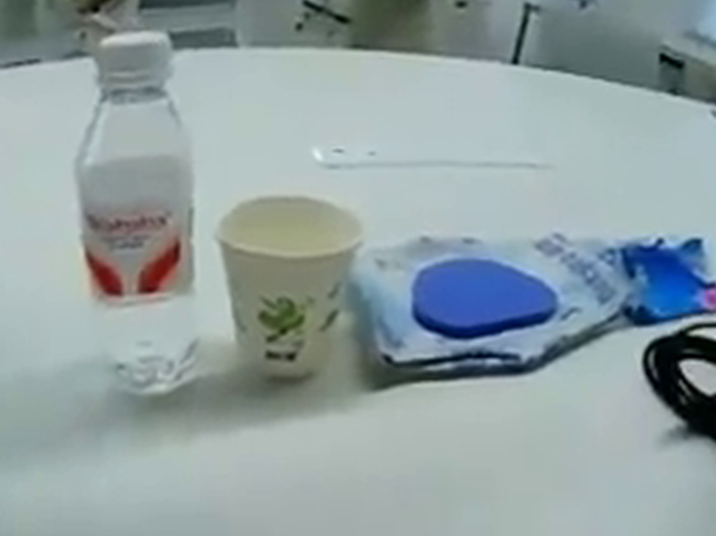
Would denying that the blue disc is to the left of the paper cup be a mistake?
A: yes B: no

B

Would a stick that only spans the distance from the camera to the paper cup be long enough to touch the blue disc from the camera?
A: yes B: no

B

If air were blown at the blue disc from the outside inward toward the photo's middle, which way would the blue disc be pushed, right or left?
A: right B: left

B

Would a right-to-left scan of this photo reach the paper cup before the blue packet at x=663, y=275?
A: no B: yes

A

